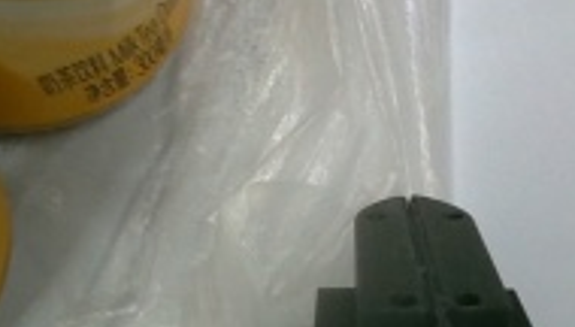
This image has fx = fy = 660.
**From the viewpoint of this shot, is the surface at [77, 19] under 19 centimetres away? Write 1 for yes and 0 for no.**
1

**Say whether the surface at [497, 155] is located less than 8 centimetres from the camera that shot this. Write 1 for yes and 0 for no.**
0

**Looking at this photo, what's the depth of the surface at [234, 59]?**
12.6 centimetres.

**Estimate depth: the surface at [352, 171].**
Depth: 11.1 centimetres.

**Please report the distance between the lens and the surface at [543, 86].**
Roughly 13.3 centimetres.

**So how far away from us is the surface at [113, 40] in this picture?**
Looks like 11.7 centimetres.

